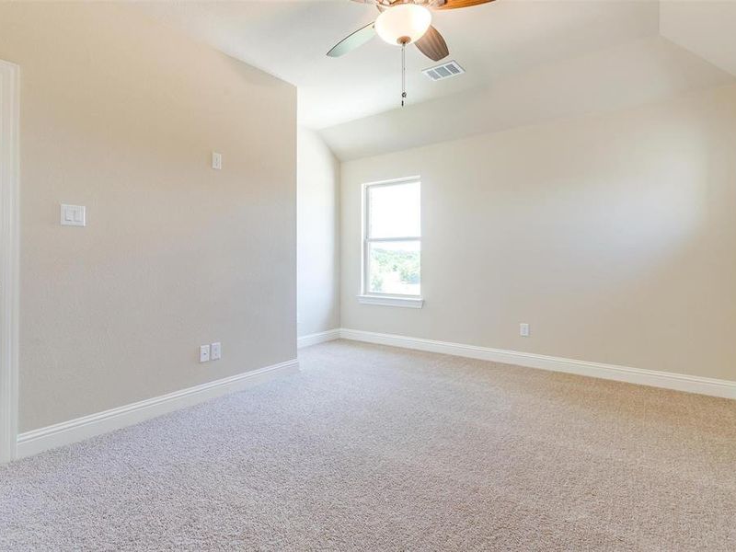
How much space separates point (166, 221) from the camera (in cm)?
276

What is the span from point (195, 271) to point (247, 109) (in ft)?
4.67

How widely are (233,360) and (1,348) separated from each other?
149cm

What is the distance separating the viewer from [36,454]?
6.99ft

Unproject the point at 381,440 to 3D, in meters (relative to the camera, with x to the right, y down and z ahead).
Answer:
(0.08, 0.98, 2.40)

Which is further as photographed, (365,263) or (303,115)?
(365,263)

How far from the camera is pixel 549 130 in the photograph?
4.03 meters

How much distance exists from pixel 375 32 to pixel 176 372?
2583 millimetres

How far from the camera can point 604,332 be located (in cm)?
379

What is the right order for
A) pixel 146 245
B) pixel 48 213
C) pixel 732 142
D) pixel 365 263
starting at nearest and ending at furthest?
pixel 48 213 → pixel 146 245 → pixel 732 142 → pixel 365 263

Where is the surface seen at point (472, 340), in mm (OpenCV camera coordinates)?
(1152, 722, 4512)

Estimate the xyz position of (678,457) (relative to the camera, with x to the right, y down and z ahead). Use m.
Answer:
(1.68, 0.99, 2.26)

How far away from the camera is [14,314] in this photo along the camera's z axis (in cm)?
207

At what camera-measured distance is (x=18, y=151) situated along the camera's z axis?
2.08m

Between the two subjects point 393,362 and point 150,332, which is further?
point 393,362

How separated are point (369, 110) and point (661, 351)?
364 cm

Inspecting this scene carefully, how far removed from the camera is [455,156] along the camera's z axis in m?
4.60

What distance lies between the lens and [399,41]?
2186 mm

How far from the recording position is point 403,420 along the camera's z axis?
270 centimetres

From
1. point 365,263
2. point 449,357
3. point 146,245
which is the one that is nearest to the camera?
point 146,245

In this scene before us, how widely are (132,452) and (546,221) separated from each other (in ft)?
12.9

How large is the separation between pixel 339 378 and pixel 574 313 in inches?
91.6
